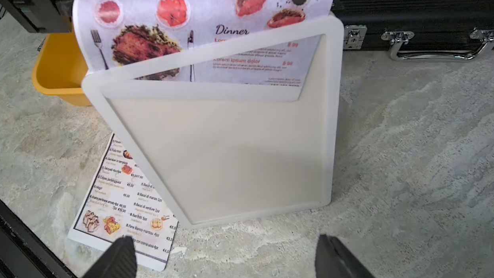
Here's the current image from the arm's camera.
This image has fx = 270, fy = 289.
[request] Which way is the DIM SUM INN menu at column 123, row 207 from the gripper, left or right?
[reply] left
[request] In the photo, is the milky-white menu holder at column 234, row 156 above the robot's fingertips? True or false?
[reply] true
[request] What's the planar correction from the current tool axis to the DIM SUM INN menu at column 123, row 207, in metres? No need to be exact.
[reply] 0.12 to the left and 0.18 down
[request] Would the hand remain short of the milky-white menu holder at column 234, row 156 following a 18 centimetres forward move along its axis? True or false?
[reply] false
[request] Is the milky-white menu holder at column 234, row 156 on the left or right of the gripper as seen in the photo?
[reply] right
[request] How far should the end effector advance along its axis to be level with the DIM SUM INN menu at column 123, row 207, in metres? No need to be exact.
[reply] 0.19
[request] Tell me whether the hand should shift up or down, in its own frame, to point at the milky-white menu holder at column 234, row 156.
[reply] down
